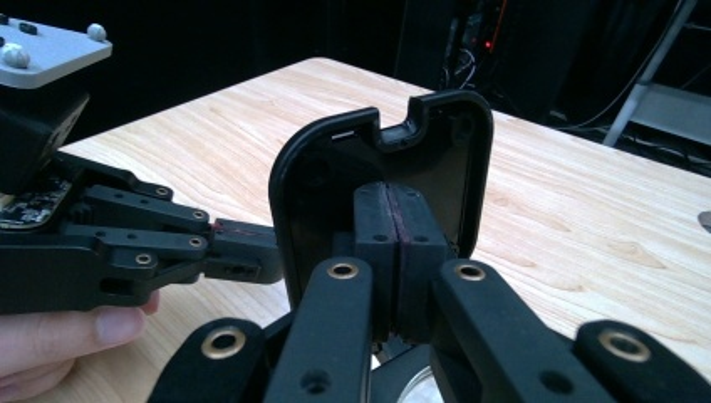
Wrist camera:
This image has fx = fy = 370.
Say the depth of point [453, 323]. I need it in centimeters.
6.6 cm
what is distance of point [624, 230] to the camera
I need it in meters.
0.299 m
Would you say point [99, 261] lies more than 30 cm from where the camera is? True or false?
false
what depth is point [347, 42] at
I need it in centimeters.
141.7 cm
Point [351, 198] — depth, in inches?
4.3 in
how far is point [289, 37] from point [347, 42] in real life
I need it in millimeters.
245 mm
